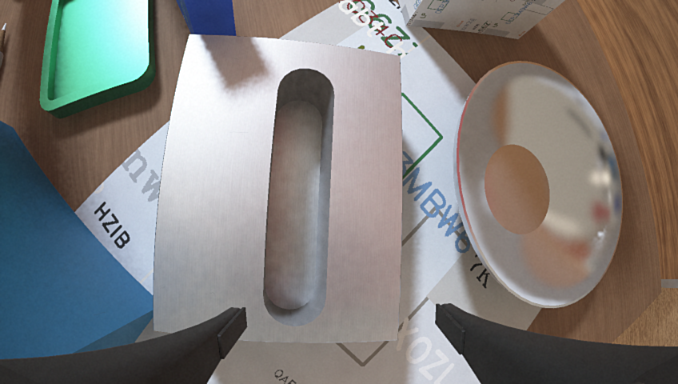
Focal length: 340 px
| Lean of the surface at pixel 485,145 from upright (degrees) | 61 |
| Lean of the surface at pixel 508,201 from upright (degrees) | 90 |
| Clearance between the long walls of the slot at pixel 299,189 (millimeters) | 31 |
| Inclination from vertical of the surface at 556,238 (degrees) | 59 |
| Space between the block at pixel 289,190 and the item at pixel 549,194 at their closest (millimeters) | 36 |
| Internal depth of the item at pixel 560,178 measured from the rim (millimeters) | 47 |
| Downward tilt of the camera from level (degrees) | 76 |
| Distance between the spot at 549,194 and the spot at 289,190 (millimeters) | 223 |
